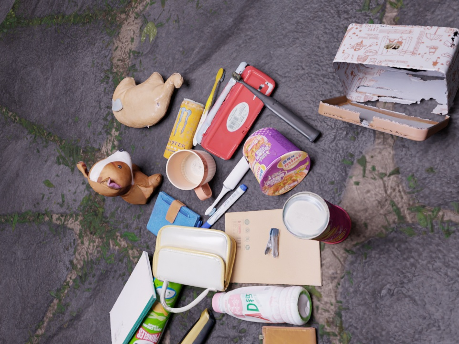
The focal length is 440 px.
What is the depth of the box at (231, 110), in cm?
95.4
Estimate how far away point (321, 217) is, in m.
0.679
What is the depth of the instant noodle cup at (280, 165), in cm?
85.2
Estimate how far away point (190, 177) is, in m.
0.905
